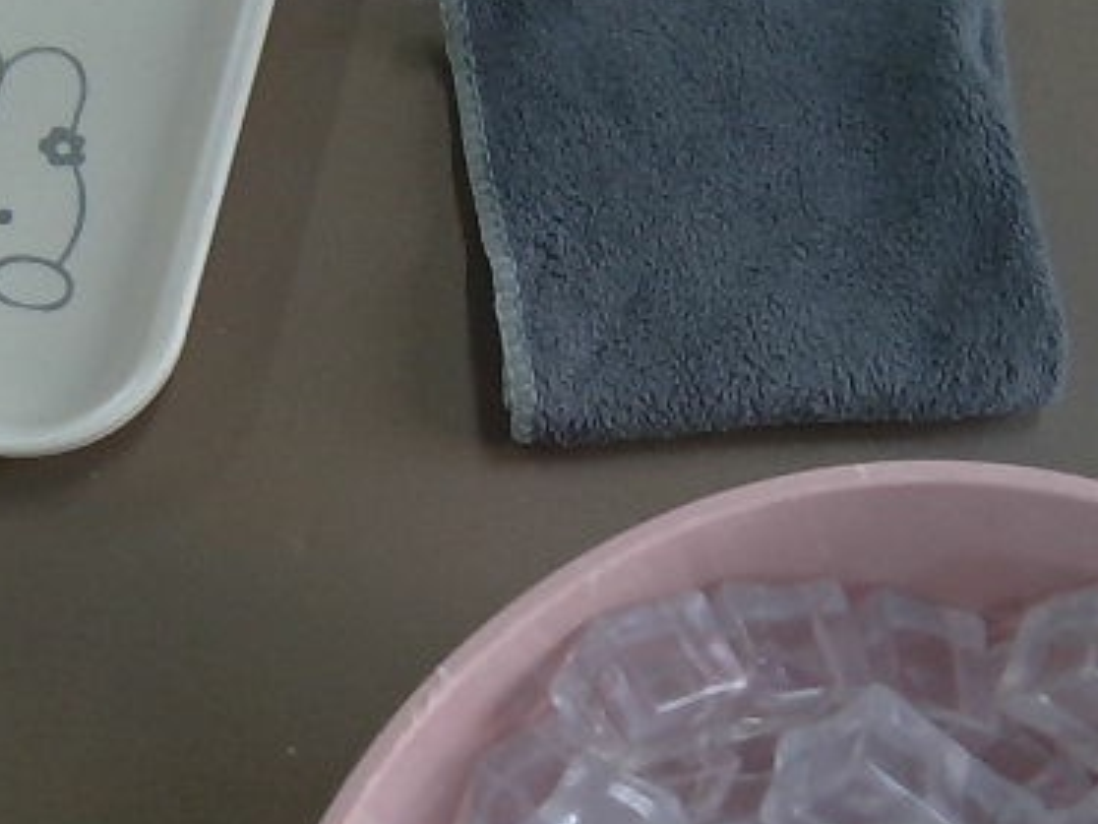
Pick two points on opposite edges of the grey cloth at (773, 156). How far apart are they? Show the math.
Actual span ≈ 12.0 cm
Edges: (479, 213), (1009, 111)
Span in the image = sqrt((1009 - 479)^2 + (213 - 111)^2) = 540 px
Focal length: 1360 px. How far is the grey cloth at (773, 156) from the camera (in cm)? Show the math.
Depth = focal length * actual span / span in the image = 1360 * 12.0 / 540 = 30.2 cm
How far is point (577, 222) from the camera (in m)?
0.302
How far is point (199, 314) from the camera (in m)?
0.304
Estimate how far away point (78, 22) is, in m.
0.318
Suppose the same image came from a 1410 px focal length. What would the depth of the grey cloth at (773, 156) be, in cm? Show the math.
Depth = focal length * actual span / span in the image = 1410 * 12.0 / 540 = 31.3 cm
